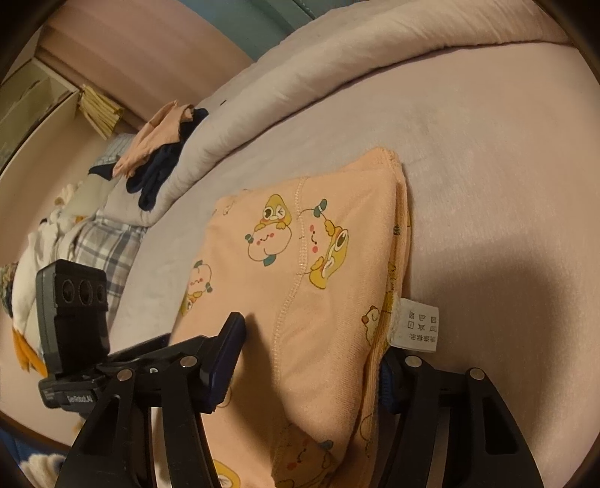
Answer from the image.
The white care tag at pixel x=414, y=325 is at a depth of 81 mm.
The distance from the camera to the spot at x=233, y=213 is 183 mm.
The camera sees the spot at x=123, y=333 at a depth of 416 mm.
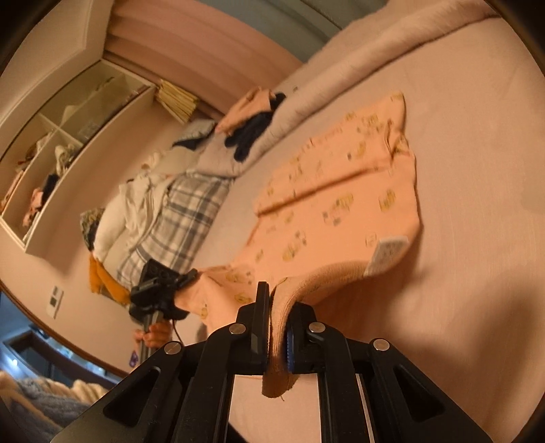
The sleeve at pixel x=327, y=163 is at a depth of 304 mm.
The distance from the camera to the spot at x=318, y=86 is 428 mm.
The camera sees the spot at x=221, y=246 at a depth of 542 mm.
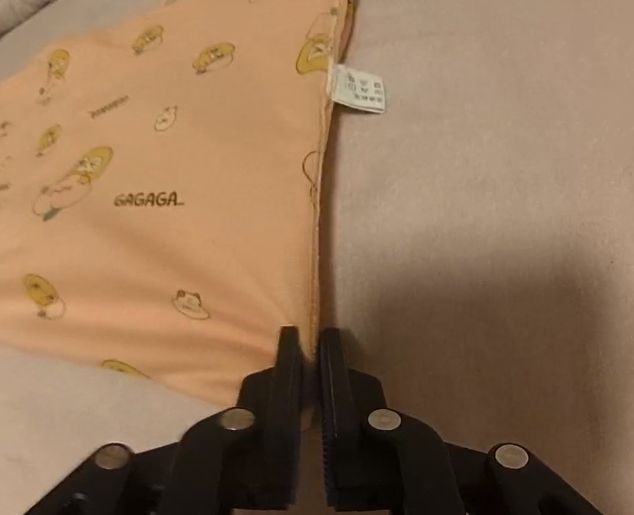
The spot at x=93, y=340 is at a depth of 138 mm.
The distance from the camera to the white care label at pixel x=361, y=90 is 132 mm.
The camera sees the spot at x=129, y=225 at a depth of 143 mm.
